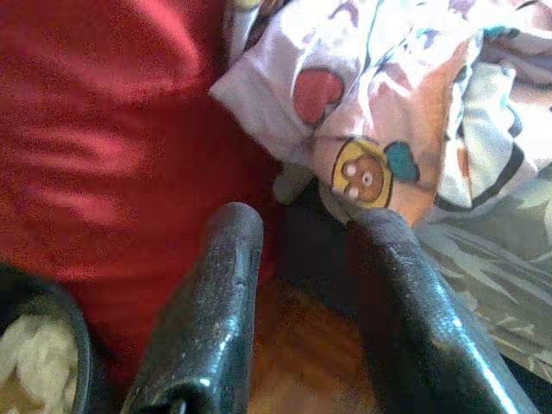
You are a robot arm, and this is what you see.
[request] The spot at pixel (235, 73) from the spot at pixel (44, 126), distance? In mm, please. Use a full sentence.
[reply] The spot at pixel (235, 73) and the spot at pixel (44, 126) are 157 mm apart.
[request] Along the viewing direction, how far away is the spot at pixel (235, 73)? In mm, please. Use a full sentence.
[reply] In this image, the depth of the spot at pixel (235, 73) is roughly 312 mm.
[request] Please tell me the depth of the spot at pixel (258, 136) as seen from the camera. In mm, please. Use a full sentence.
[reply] The range from the camera to the spot at pixel (258, 136) is 357 mm.
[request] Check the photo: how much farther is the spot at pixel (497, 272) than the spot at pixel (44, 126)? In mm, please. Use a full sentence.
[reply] The difference in camera distance, the spot at pixel (497, 272) minus the spot at pixel (44, 126), is 105 mm.
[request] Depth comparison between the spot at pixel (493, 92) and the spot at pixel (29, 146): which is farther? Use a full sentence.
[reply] Comparing the spot at pixel (29, 146) and the spot at pixel (493, 92), the more distant object is the spot at pixel (493, 92).
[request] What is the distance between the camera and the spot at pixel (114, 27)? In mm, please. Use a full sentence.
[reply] The camera is separated from the spot at pixel (114, 27) by 248 mm.
